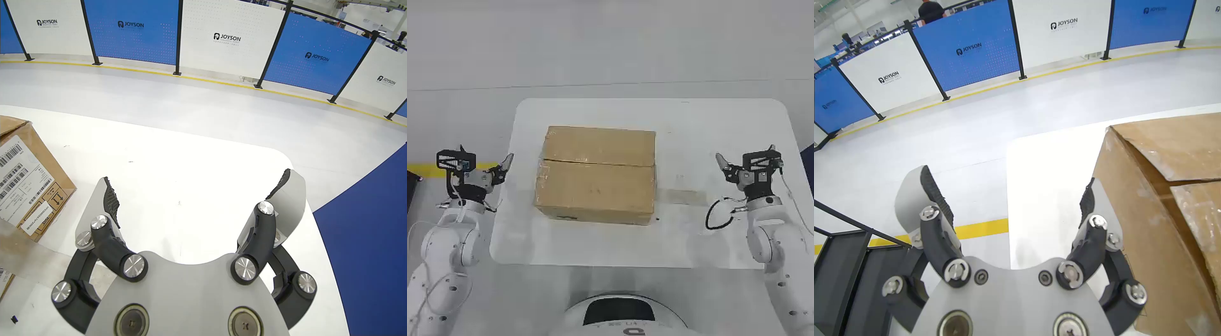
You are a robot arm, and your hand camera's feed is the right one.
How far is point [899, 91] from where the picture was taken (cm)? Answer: Roughly 245.5 cm from the viewpoint.
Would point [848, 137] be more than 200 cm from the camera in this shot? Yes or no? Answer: Yes
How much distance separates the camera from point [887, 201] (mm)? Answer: Point [887, 201] sits about 1370 mm away.
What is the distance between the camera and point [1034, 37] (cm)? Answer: Somewhere near 218.1 cm.
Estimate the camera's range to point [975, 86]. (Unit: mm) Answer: Approximately 2634 mm.
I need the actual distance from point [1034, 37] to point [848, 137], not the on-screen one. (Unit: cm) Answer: Best guess: 362.5 cm.
